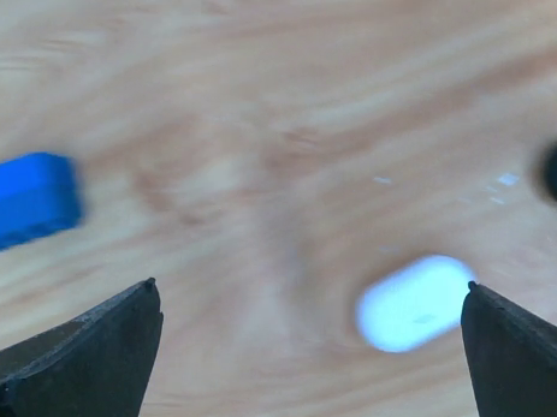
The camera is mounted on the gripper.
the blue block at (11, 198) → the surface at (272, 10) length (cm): 18
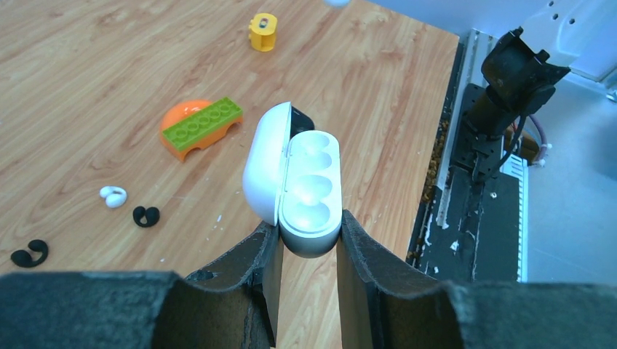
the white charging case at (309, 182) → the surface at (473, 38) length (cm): 71
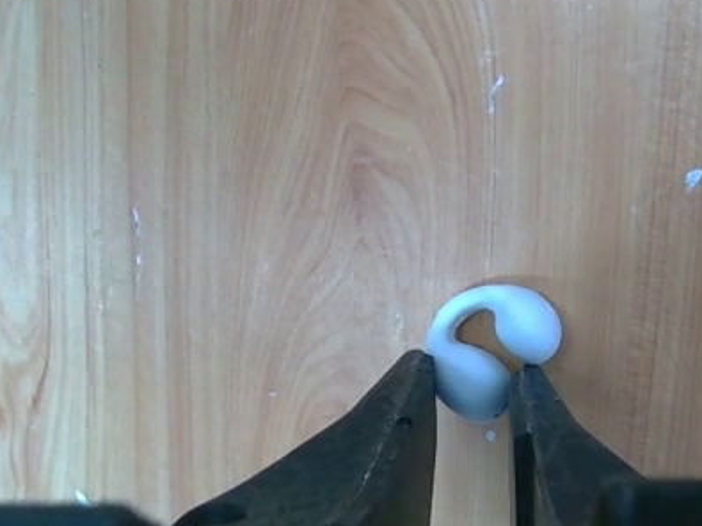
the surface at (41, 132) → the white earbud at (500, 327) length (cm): 11
